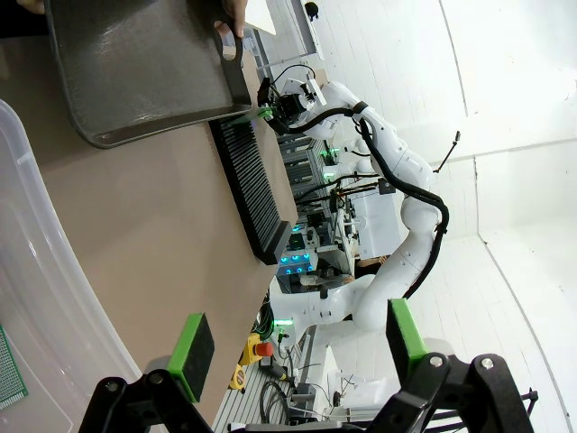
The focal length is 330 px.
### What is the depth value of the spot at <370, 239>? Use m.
2.8

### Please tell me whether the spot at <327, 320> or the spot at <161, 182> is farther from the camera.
spot at <327, 320>

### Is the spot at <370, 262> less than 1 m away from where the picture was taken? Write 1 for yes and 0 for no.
0

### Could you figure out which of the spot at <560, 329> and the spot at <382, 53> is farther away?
spot at <382, 53>

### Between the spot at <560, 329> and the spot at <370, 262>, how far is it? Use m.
2.4

